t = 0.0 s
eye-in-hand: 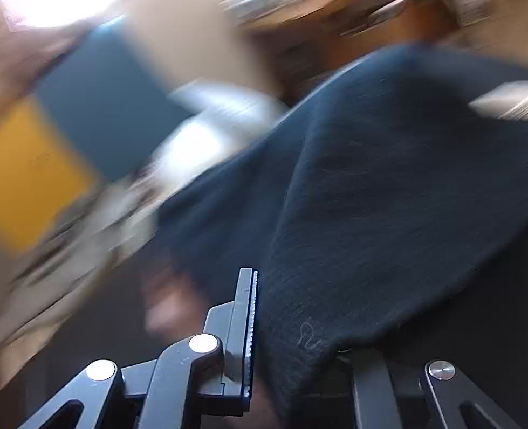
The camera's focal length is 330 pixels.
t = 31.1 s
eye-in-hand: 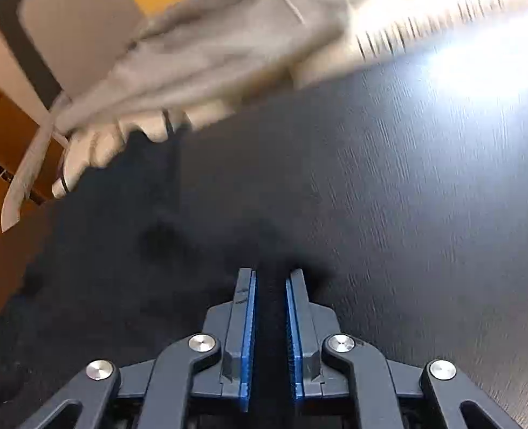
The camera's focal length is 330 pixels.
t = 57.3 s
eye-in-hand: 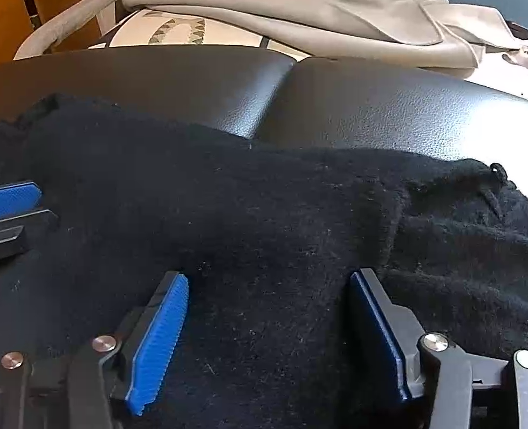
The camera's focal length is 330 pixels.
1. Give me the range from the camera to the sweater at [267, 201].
Somewhere near 13.7 cm.
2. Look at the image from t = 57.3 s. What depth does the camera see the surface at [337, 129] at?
It's 20.0 cm away.
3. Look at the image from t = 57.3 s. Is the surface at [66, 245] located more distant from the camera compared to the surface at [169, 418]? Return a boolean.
true
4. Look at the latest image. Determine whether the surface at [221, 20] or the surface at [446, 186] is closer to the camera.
The nearer one is the surface at [446, 186].
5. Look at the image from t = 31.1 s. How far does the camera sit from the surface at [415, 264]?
Close to 14.7 cm.
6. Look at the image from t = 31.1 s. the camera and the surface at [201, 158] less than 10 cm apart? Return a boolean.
false
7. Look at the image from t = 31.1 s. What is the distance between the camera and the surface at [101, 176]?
It's roughly 32.8 cm from the lens.
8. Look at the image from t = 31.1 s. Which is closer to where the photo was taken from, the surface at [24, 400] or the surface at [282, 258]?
The surface at [282, 258] is closest.
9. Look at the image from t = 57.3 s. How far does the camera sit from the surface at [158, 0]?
Its depth is about 57.3 cm.
